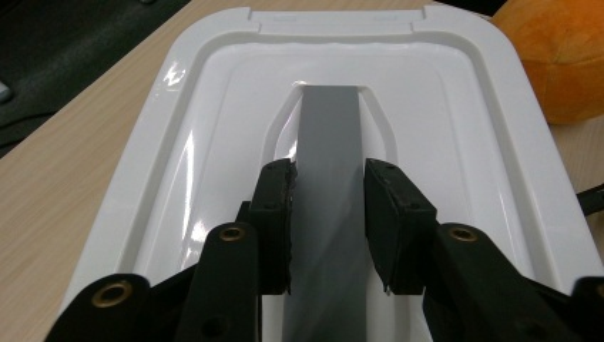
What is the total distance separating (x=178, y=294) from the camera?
0.067 meters

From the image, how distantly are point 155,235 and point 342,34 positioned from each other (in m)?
0.170

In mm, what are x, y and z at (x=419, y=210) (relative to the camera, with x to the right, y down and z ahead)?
(29, 9, 75)

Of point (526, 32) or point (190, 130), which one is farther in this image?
point (526, 32)

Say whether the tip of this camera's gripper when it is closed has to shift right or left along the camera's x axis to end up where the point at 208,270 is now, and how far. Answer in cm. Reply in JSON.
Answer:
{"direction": "left", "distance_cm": 2.8}

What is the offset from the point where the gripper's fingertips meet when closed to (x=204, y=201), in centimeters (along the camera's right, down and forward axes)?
(-6.3, 0.9, 5.5)

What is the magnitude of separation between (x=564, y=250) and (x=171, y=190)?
0.600 feet

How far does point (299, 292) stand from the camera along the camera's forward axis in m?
0.094

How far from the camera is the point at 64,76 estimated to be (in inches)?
50.93

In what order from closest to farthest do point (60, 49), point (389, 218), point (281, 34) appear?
point (389, 218), point (281, 34), point (60, 49)

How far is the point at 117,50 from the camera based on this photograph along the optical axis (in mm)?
1350

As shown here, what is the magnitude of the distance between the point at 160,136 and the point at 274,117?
6.7 cm

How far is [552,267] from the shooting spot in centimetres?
11.2

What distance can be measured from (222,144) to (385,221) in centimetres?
12.5

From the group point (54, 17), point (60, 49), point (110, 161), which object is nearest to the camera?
point (110, 161)

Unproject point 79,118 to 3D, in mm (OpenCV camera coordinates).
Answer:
(-233, -55, 320)

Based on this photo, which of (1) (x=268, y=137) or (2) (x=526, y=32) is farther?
(2) (x=526, y=32)

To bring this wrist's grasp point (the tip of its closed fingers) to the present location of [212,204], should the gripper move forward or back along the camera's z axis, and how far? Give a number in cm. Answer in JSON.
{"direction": "forward", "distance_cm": 5.4}

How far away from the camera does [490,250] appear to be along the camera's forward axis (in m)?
0.065

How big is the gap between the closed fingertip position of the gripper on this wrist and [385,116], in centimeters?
9.0

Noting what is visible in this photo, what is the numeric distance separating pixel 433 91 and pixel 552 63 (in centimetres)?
9.8

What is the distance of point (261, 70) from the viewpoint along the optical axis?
20.8 centimetres

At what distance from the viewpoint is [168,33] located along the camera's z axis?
37.7cm

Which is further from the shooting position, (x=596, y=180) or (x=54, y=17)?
(x=54, y=17)

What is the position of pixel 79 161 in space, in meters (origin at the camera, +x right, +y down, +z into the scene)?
(-0.214, -0.009, 0.294)

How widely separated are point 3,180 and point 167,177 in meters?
0.234

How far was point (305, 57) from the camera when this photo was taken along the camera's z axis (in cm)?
20.9
